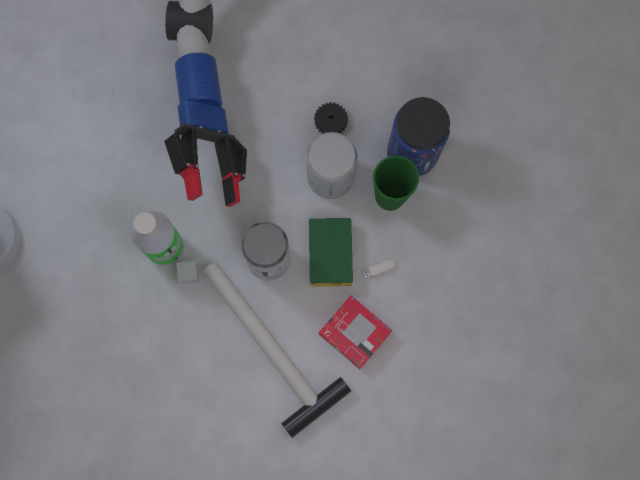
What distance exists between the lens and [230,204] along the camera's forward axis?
1306mm

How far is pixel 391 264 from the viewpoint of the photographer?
135.7 centimetres

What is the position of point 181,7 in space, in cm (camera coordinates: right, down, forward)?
(-20.8, -35.0, 134.7)

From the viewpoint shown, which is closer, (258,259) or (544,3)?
(258,259)

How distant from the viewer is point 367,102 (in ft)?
4.657

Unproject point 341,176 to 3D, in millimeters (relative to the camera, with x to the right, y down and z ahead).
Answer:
(31, -91, 1281)

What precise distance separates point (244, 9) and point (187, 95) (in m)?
0.231

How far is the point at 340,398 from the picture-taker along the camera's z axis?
4.284 ft

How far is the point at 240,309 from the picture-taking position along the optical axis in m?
1.326

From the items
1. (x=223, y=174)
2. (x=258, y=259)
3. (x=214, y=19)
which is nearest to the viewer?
(x=258, y=259)

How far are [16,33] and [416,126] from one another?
0.673 meters

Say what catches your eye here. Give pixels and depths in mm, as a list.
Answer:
- jar (420,133): 1256 mm
- gear (331,113): 1400 mm

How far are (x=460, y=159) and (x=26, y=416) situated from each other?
76.3cm

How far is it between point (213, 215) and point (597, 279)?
596 mm

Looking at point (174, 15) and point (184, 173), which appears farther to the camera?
point (174, 15)

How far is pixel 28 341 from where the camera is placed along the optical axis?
134.1 centimetres

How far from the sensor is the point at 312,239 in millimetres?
1337

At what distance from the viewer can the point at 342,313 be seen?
1323 mm
